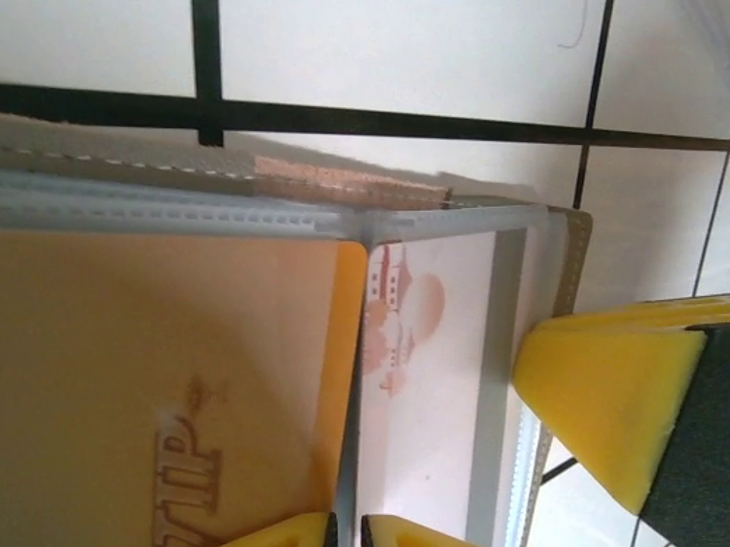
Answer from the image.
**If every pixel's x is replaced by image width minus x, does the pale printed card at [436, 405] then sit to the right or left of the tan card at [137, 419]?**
Left

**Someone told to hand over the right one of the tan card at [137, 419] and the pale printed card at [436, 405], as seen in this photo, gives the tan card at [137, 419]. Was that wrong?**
Yes

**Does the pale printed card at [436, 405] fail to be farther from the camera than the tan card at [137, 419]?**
No

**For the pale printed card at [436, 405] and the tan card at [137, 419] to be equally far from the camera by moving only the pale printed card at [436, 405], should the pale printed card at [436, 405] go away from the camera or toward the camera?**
Toward the camera

